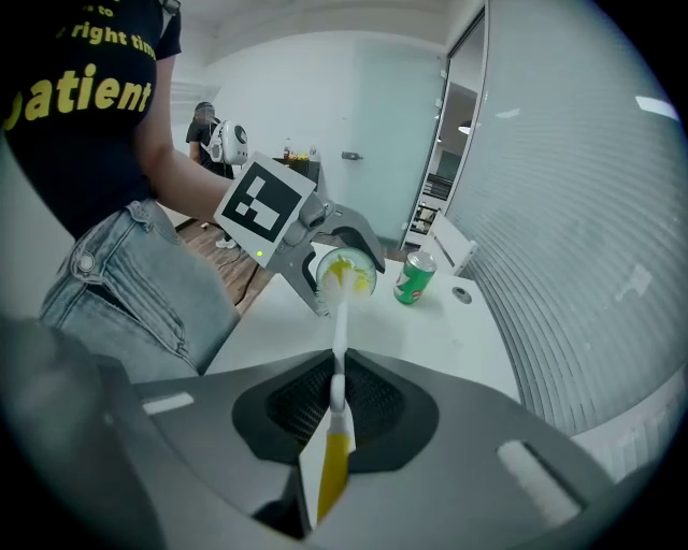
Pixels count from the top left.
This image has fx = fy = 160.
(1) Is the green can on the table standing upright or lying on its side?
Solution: The green can is standing upright.
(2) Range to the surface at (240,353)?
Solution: The camera is 0.231 m from the surface at (240,353).
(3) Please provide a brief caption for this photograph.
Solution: Two grippers working above a white table
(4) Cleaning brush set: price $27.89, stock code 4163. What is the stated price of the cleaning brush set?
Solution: The stated price of the cleaning brush set is $27.89.
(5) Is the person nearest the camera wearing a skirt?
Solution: No, denim bottoms are worn.
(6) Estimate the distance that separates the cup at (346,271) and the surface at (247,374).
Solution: Approximately 0.137 m.
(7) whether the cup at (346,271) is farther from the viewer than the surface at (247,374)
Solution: yes
